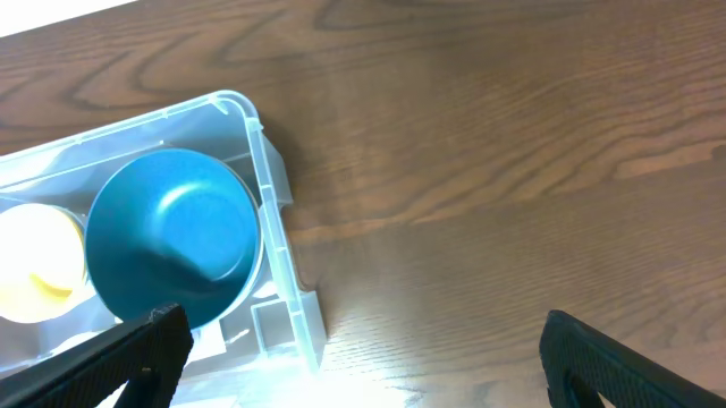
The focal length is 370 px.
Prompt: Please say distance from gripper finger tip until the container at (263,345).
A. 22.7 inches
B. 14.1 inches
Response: B.

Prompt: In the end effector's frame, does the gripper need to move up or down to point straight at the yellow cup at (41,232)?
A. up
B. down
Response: B.

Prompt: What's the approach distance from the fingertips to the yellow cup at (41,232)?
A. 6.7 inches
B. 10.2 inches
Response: B.

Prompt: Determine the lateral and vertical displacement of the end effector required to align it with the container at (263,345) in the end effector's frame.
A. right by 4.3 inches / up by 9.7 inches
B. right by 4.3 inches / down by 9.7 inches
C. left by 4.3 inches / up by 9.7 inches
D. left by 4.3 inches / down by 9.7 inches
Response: D.

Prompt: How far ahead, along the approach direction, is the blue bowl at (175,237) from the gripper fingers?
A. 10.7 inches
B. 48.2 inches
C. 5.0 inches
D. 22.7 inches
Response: A.

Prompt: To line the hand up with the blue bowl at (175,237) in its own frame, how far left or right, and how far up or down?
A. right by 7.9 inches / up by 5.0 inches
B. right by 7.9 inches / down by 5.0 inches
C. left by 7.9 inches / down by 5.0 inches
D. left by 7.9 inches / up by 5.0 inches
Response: C.

